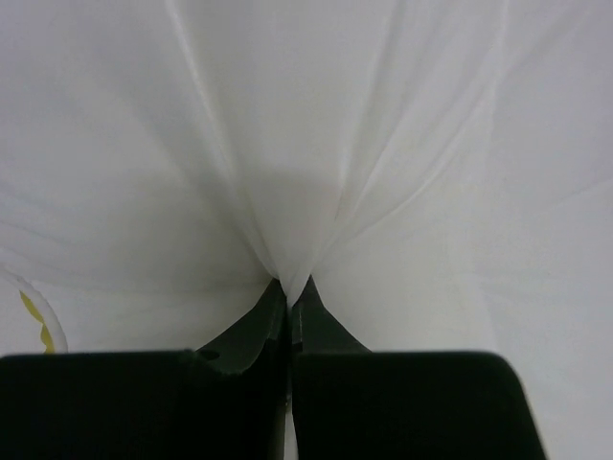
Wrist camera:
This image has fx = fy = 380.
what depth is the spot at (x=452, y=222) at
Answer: 16.8 cm
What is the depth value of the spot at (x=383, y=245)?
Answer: 16.7 cm
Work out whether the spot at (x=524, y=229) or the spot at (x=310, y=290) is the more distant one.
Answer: the spot at (x=524, y=229)
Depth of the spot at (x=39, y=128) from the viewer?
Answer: 14.6 cm
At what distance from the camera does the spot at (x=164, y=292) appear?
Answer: 16.2 cm
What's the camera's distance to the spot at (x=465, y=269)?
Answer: 17.1 cm
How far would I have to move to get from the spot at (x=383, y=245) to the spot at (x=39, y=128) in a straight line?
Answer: 14.7 cm
